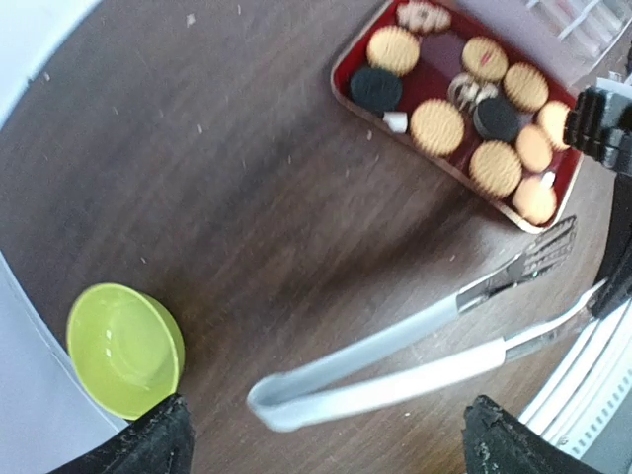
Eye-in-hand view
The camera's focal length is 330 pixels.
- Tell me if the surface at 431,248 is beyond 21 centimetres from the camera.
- yes
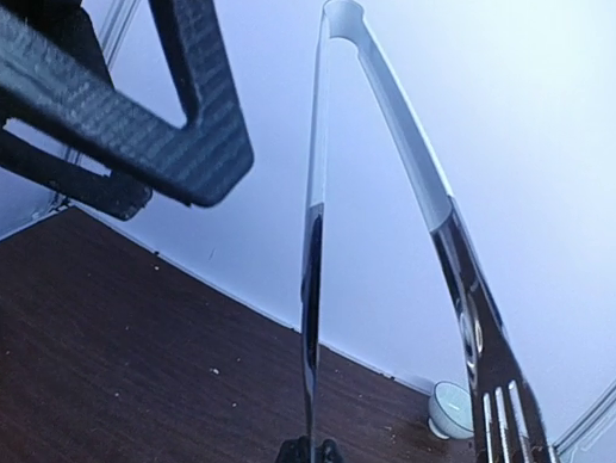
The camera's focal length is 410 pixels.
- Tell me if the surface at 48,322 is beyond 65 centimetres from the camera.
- no
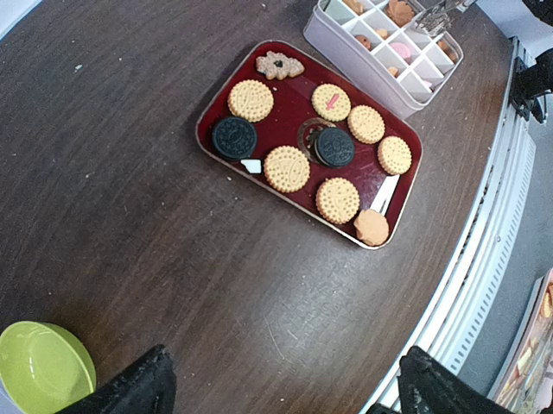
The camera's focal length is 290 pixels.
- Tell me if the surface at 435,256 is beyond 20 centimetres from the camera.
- yes
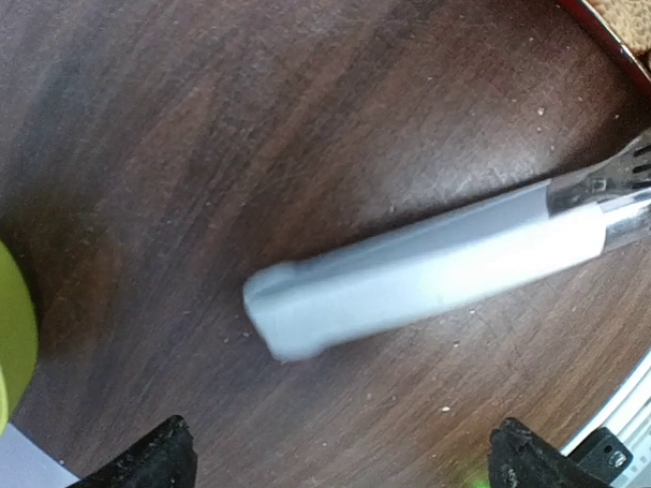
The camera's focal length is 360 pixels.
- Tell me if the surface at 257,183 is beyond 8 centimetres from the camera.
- yes
